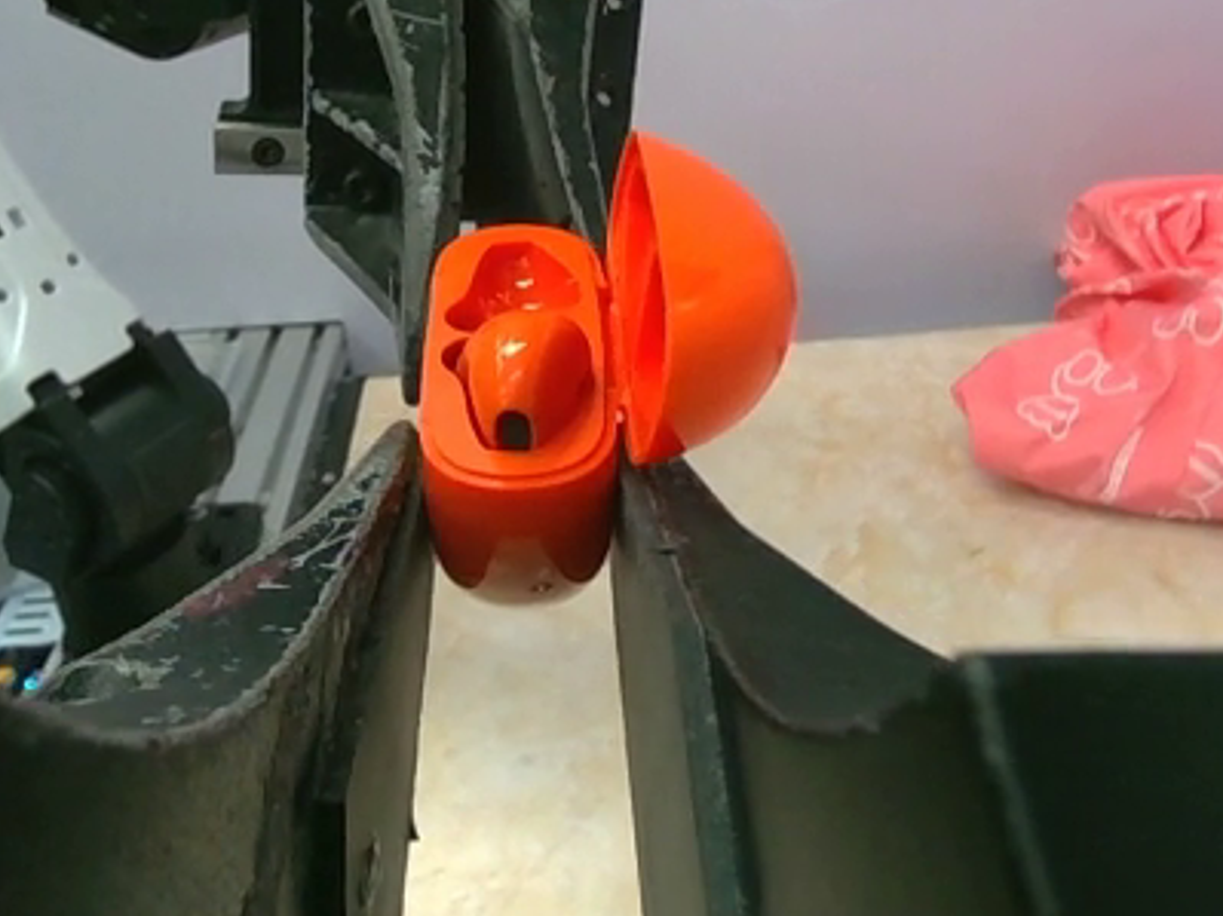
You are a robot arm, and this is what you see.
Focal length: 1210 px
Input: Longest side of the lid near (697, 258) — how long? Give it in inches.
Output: 1.2 inches.
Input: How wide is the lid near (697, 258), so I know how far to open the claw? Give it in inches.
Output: 0.8 inches.
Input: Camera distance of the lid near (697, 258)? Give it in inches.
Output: 5.0 inches.
